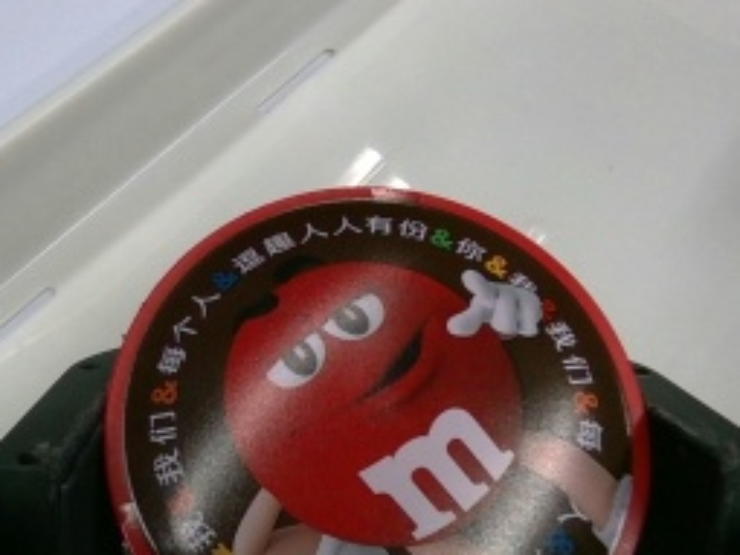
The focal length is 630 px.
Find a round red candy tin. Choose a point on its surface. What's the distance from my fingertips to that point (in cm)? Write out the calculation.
Where the fingertips would meet: at (352, 391), depth ≈ 11.4 cm
Round red candy tin: at (378, 446), depth ≈ 7.5 cm
Ahead = object depth - fingertip depth = 7.5 - 11.4 = -3.9 cm
Right of the fingertips ≈ 0.0 cm
Down from the fingertips ≈ 0.4 cm
Straight-line distance = √(ahead² + right² + down²) = √((-3.9)² + 0.0² + 0.4²) = 3.9 cm
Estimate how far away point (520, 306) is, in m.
0.08
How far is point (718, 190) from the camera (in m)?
0.18
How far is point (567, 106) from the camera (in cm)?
19.5
